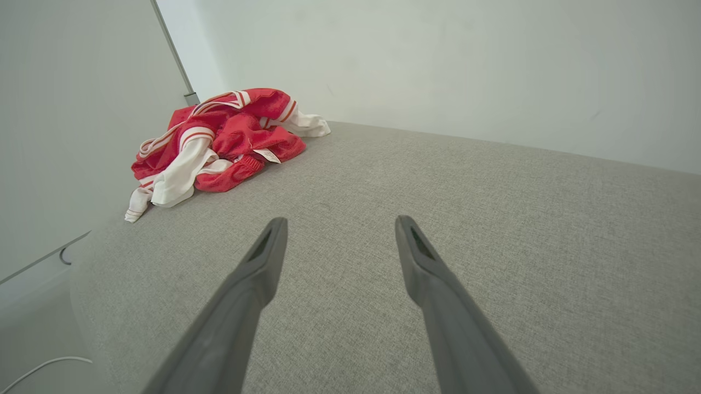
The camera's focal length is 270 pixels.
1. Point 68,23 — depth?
70.7 centimeters
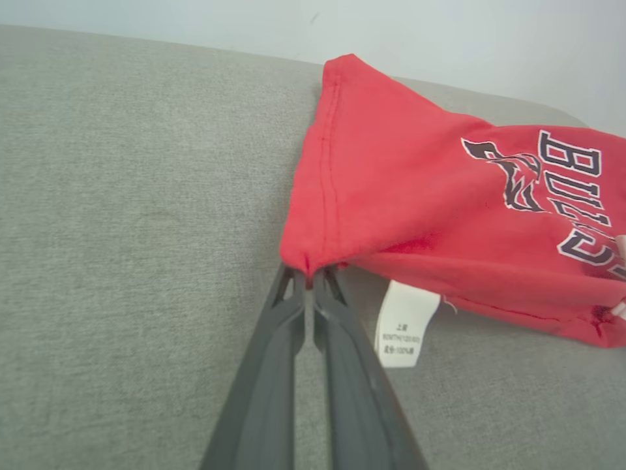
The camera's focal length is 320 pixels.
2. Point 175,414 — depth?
11.9 centimeters
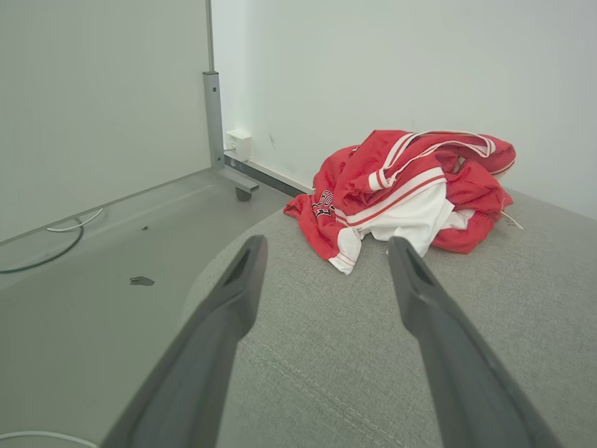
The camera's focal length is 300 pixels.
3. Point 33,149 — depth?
63.0 centimeters
